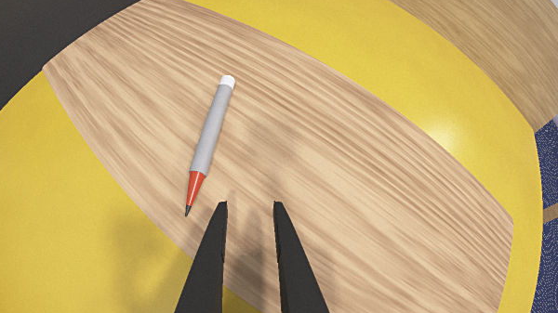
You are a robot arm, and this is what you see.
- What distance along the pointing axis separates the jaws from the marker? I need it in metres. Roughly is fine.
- 0.05 m.
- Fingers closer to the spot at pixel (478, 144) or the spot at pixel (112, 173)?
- The spot at pixel (112, 173) sits closer.
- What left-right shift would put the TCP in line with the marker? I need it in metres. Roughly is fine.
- It's 0.03 m left.
